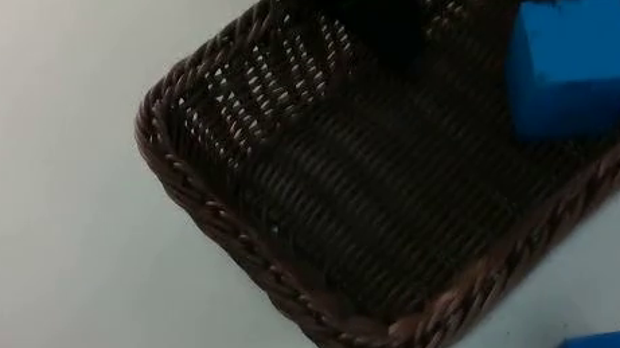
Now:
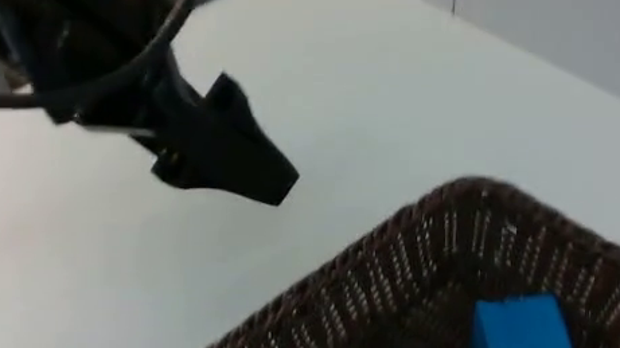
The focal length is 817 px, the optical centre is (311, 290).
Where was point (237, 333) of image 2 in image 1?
[214, 47]
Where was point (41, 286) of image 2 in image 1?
out of view
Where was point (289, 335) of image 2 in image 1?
[281, 49]
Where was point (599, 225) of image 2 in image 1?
out of view
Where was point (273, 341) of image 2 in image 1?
[260, 58]
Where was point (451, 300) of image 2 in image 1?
[483, 4]
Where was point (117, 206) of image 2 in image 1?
out of view
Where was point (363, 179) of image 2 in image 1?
out of view
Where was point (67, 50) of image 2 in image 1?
moved
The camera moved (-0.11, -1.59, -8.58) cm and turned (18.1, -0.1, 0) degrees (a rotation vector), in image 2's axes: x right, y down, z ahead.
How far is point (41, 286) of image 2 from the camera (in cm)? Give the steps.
In image 1: out of view, so can't triangulate
Estimated depth ≈ 64.6 cm
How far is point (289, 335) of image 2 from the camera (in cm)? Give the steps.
In image 1: (281, 49)
Lens distortion: small
Corrected for the turn = (281, 49) rotated by (-18.1, 0.1, 0) degrees = (284, 314)
Parallax in y = 314 − 335 = -21 px
Pixels from centre = 314 − 290 = 24 px
Depth = (focal length × move down − pixels from centre × move ahead) / parallax = (817 × (-1.59) − 24 × (-8.58)) / (-21) = (-1299.03 − (-205.92)) / (-21) = -1093.11 / (-21) = 52.1 cm
